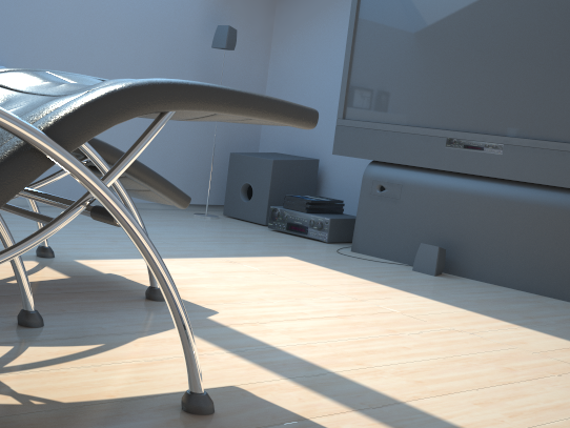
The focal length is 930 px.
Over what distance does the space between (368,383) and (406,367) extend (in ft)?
0.83

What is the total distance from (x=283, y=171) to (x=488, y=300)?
77.8 inches

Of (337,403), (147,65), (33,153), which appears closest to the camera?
(33,153)

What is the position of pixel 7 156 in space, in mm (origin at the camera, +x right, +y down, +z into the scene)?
(-511, -107, 1683)

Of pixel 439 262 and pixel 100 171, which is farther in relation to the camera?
pixel 439 262

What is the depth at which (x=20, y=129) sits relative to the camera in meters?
1.63

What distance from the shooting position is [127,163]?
1.89m

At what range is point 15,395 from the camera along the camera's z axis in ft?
6.48

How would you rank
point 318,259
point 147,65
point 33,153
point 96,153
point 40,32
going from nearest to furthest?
point 33,153
point 96,153
point 318,259
point 40,32
point 147,65

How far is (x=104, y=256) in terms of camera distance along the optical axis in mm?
3887

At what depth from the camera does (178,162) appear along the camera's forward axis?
592 cm

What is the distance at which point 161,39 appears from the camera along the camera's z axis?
5678 mm

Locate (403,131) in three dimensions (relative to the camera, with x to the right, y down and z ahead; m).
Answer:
(0.60, -0.42, 4.85)

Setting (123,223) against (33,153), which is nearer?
(33,153)

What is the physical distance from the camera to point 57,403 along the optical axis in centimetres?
197

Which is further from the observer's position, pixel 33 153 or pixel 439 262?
pixel 439 262

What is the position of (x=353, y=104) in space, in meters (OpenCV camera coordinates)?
(0.37, -0.59, 5.07)

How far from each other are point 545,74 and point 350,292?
1.46m

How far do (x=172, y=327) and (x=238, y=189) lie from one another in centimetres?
308

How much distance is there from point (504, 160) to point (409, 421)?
2524 millimetres

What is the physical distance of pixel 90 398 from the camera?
203 cm

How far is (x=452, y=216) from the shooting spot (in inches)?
182

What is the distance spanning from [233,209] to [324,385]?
3.52 m
